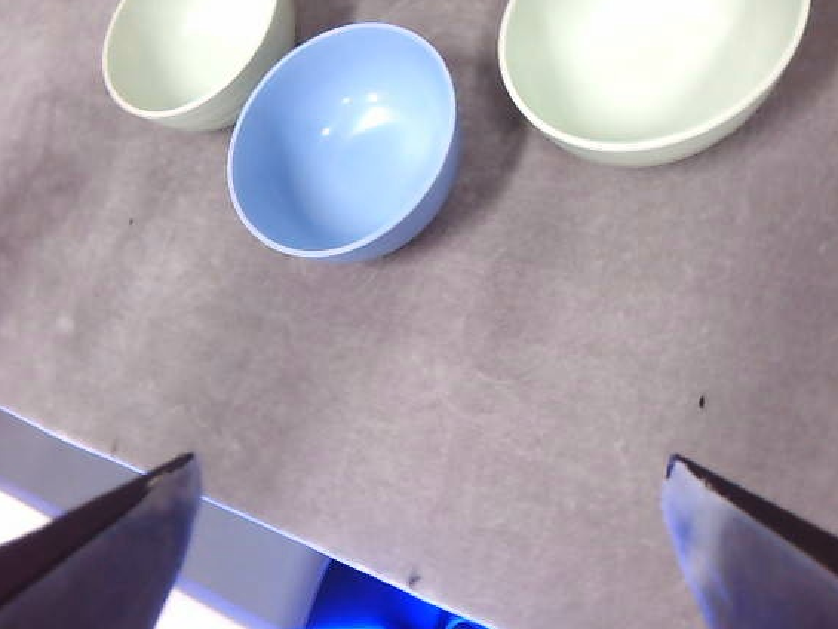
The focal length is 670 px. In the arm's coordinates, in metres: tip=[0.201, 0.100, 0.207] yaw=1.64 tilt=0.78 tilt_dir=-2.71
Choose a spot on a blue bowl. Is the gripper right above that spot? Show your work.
Blue bowl: pixel (346, 141)
Going straight down, the gripper lands at: (577, 537)
Gap right in the image ≈ -0.124 m
Gap up in the image ≈ 0.236 m
Image right, in the arm's axes = (cos(yaw), sin(yaw)) = (cos(1.64), sin(1.64)) = (-0.069, 0.998)
Image up, in the arm's axes = (-sin(yaw), cos(yaw)) = (-0.998, -0.069)
Move = gap right · image right + gap up · image up = -0.124 · (-0.069, 0.998) + 0.236 · (-0.998, -0.069) = (-0.227, -0.140) m
Goal = tip + move = (0.201, 0.100) + (-0.227, -0.140) = (-0.026, -0.040) m
Length of the move = √((-0.227)² + (-0.140)²) = 0.267 m
Lined up (within 0.02 m)? 0.267 ≥ 0.02, so no
